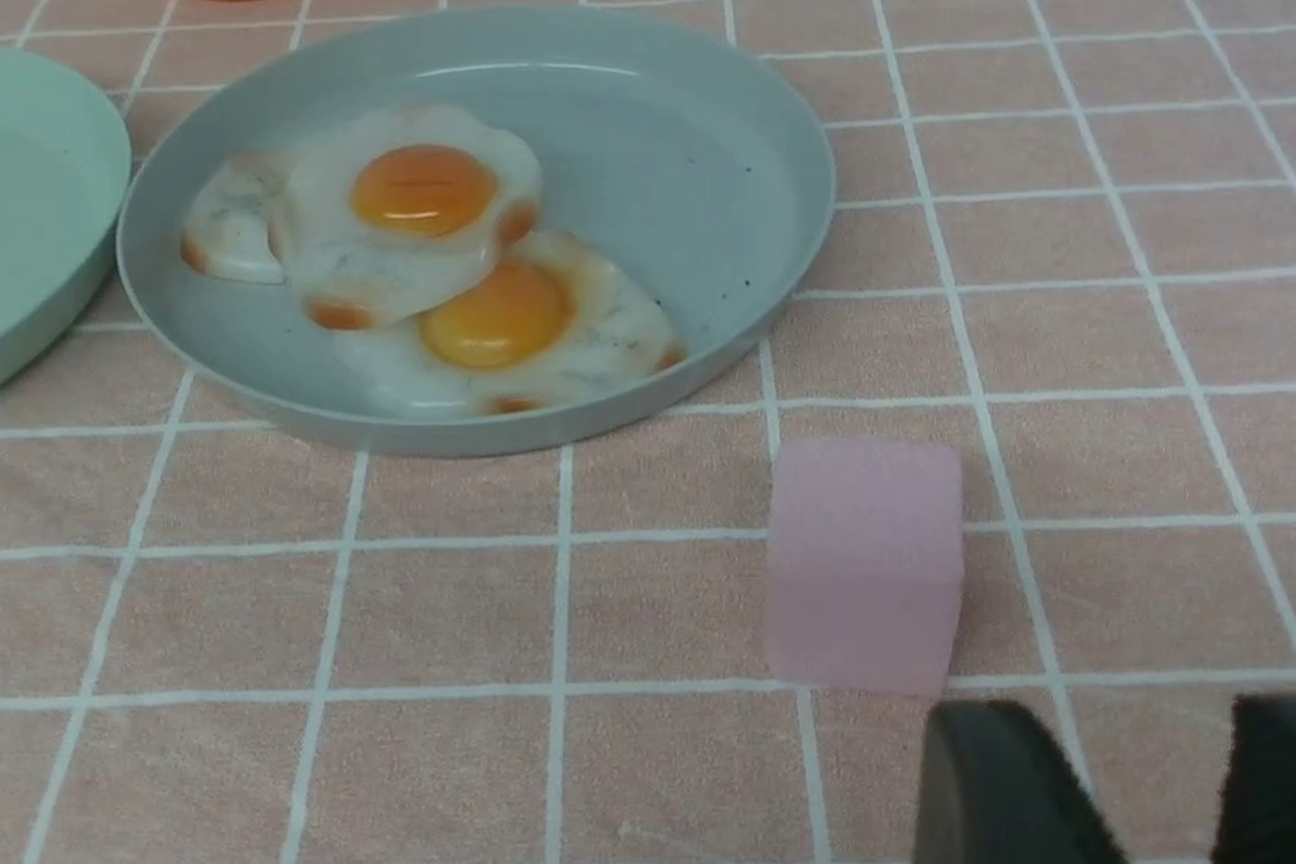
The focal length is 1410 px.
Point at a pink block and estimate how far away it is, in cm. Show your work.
Pixel: (867, 495)
Edge pixels: (854, 687), (876, 440)
Apparent size = √((876 − 854)² + (687 − 440)²) = 248 px
Actual size ≈ 4.8 cm
Distance from the camera = focal length × actual size / apparent size = 1410 × 4.8 / 248 = 27.3 cm
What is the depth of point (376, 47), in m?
0.43
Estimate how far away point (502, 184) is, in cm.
37.0
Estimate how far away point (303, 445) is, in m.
0.33
